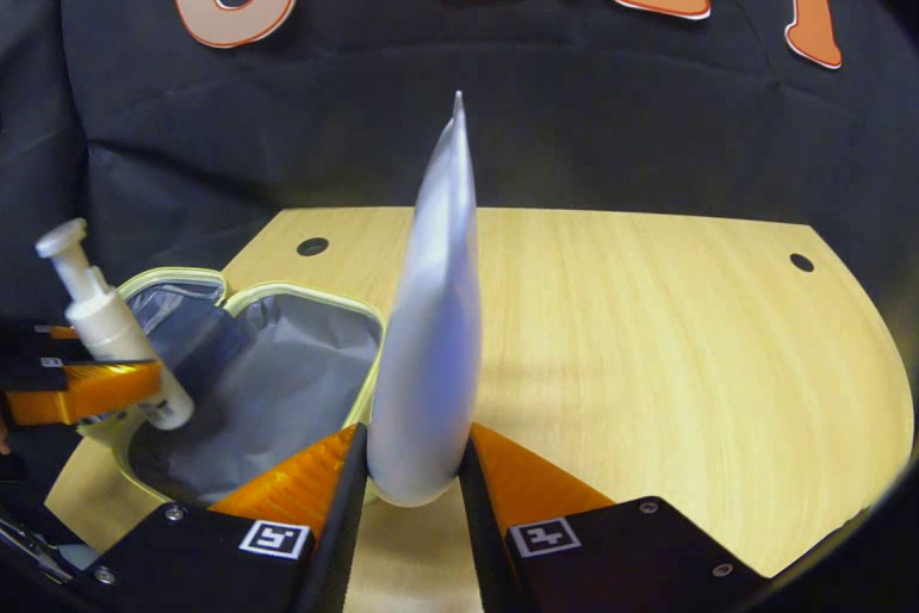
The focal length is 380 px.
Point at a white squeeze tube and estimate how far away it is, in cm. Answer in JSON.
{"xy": [430, 351], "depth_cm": 9.7}
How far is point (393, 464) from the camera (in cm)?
11.0
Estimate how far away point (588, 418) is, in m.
0.31
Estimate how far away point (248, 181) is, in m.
0.70
